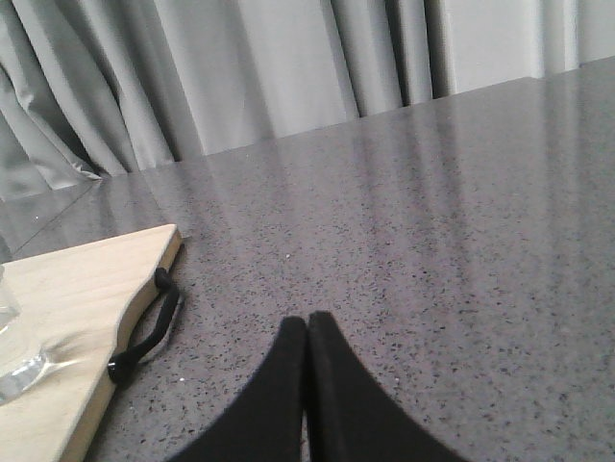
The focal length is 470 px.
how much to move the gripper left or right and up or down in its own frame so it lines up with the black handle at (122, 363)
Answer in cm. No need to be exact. left by 10 centimeters and down by 9 centimeters
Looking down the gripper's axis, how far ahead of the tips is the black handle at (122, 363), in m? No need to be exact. 0.12 meters
